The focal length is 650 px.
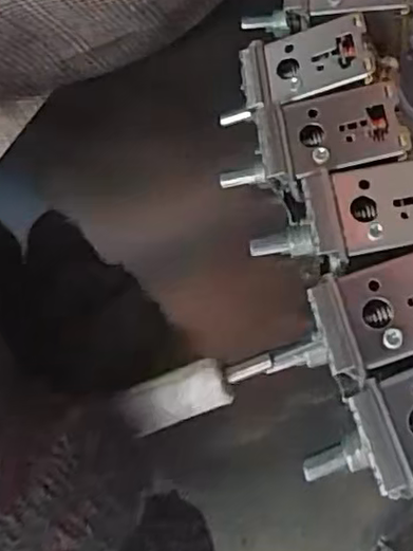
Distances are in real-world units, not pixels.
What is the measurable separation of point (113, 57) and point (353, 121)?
0.352ft

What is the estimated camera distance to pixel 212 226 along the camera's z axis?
30.2cm

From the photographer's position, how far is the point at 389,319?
147 mm

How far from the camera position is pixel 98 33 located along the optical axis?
21.0 cm

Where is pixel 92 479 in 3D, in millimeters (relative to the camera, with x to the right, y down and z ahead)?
(-21, 38, 144)

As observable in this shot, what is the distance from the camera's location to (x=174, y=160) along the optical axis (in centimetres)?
28.6

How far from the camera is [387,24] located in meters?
0.171

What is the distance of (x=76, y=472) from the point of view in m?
0.143

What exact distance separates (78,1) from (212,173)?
0.386 feet

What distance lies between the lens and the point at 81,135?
274 millimetres

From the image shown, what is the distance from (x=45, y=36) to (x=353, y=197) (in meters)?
0.115

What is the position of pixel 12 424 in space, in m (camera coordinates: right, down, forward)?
(-0.037, 0.027, 0.145)

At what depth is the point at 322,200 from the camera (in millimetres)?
157

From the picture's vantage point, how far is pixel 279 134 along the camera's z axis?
168 millimetres

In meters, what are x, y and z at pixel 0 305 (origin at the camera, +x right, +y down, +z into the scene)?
(-0.047, 0.005, 0.166)
